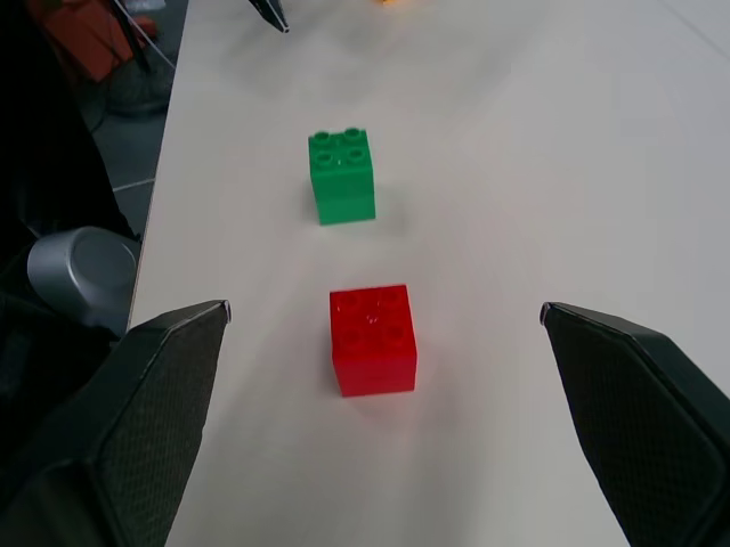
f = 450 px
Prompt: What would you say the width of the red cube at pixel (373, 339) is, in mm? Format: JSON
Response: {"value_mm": 28}

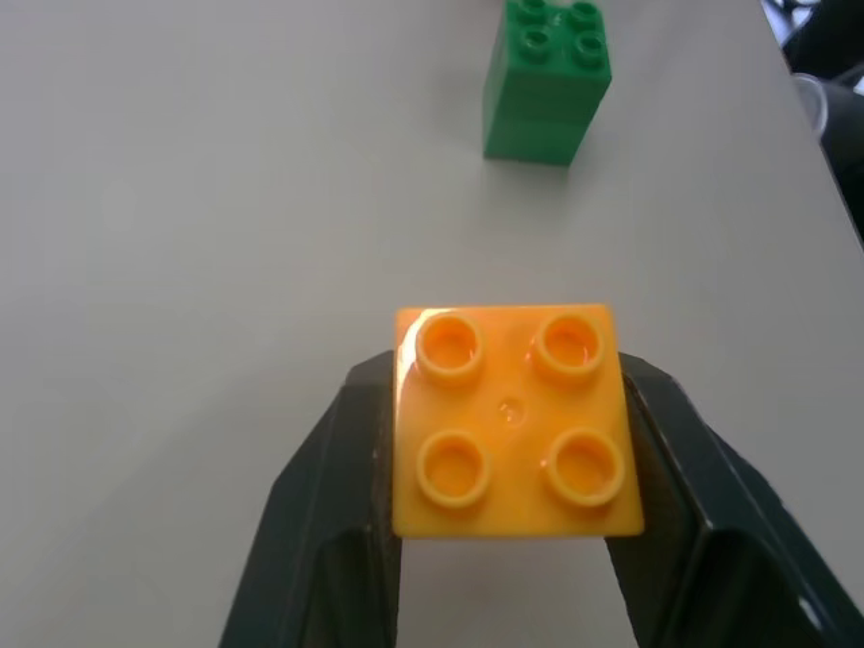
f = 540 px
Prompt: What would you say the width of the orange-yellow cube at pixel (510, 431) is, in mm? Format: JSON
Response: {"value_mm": 32}

